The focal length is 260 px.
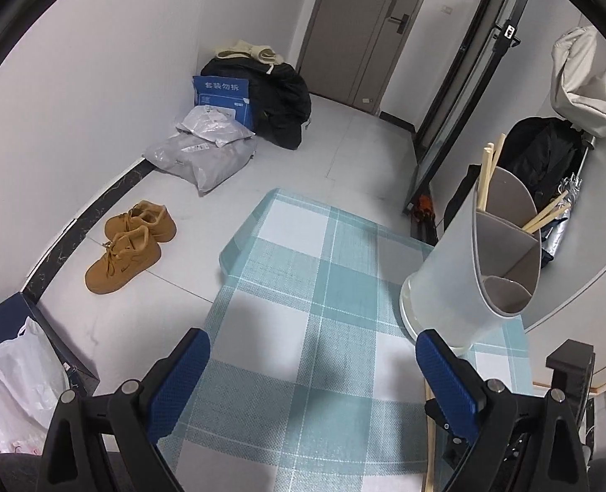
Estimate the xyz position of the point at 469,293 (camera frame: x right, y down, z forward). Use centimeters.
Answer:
(13.3, 3.6, 17.1)

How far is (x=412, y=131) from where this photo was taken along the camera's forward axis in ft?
6.96

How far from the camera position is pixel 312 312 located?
0.24 meters

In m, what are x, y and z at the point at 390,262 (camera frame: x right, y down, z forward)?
(0.110, 0.020, 0.313)

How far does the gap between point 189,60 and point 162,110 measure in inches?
10.33

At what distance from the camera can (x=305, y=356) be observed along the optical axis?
0.21 meters

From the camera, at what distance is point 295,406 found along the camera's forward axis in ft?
0.58

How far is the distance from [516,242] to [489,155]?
3.99 inches

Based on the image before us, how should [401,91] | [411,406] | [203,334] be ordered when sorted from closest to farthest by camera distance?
[203,334] < [411,406] < [401,91]

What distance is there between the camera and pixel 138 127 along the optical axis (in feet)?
2.52

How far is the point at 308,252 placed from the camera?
0.29m

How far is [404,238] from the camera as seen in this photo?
35.4 centimetres

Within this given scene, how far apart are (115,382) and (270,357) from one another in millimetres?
552

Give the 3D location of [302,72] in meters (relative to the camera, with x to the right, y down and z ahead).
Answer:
(-0.022, -1.671, 2.053)

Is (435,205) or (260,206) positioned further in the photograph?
(435,205)

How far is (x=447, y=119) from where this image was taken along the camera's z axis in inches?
45.59

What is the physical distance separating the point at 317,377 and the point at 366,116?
2.32 metres

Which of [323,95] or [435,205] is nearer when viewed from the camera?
[435,205]

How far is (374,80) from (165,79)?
6.106ft

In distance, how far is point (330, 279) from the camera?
0.27 metres

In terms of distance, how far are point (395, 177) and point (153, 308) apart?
1.35 metres

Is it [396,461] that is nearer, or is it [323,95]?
[396,461]

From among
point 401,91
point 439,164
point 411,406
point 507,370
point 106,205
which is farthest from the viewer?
point 401,91
